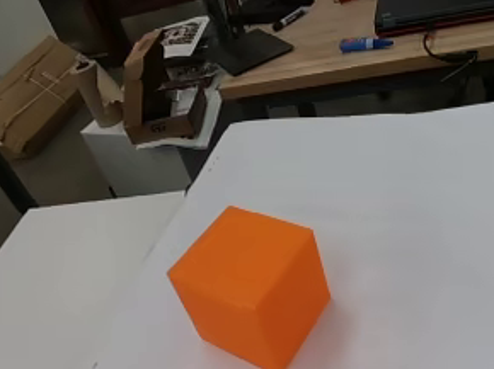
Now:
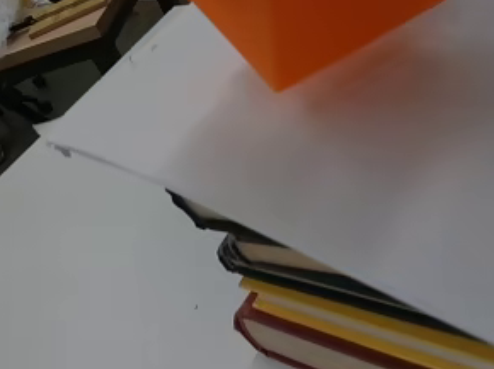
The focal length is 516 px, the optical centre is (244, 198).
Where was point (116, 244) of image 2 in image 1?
out of view
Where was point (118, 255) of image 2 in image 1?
out of view
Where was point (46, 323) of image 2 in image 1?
out of view
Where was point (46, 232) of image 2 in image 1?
out of view
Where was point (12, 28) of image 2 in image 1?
out of view
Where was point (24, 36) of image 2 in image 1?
out of view
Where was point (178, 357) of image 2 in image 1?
out of view
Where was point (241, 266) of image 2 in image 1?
out of view
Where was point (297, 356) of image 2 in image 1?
out of view
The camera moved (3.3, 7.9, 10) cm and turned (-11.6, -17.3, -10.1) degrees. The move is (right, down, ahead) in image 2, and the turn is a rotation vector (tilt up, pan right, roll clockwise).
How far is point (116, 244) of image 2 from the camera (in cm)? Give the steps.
In image 1: out of view, so can't triangulate
Depth ≈ 39.8 cm
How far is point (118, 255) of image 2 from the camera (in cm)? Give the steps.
In image 1: out of view, so can't triangulate
Depth ≈ 38.8 cm
